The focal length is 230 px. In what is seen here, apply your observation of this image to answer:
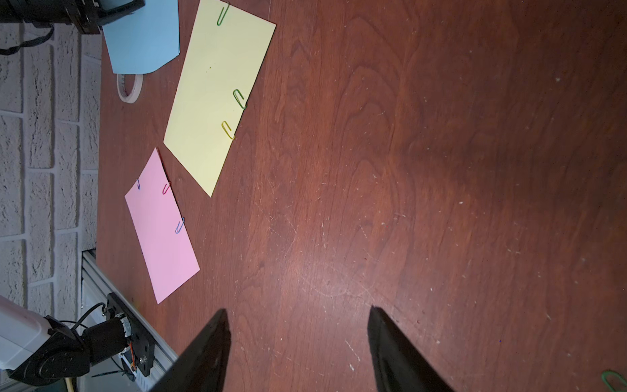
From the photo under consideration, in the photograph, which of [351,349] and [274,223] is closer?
[351,349]

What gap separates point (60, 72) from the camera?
486mm

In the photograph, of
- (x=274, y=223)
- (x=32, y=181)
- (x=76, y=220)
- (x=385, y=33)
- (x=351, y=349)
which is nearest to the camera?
(x=385, y=33)

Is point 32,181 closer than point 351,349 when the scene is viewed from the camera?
No

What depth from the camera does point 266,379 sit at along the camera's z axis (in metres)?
0.261

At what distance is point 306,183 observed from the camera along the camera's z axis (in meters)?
0.223

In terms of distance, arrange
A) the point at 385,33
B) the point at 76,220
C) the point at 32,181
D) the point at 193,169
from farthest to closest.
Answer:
1. the point at 76,220
2. the point at 32,181
3. the point at 193,169
4. the point at 385,33

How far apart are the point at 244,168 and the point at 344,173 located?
126 mm

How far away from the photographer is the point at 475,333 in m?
0.162

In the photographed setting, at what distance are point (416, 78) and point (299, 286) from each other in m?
0.200

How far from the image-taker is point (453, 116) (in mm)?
162

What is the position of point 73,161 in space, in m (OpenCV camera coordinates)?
(-0.605, -0.081, 0.534)

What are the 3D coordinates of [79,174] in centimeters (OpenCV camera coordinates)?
(-60.5, -5.1, 54.9)

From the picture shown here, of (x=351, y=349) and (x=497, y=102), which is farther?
(x=351, y=349)

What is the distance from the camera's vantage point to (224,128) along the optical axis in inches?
10.95

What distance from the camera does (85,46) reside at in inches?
20.05

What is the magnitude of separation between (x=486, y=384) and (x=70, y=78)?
33.86 inches

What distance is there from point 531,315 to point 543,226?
5.1 centimetres

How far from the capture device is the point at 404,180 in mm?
180

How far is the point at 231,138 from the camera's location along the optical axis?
0.896 feet

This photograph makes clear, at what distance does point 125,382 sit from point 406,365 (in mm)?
661

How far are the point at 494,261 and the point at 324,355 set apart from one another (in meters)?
0.163

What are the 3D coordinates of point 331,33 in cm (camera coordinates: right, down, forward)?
(1.5, -13.6, 20.3)
